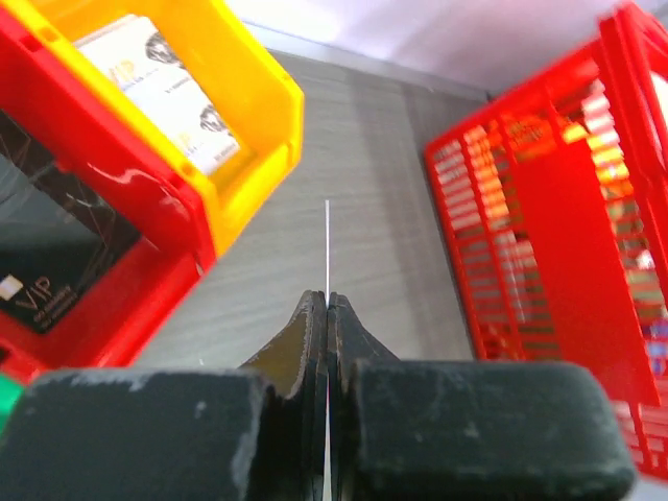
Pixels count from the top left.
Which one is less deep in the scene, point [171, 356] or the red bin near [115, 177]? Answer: The red bin near [115, 177].
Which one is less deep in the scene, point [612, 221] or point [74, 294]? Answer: Point [74, 294].
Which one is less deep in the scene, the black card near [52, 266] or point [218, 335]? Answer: The black card near [52, 266].
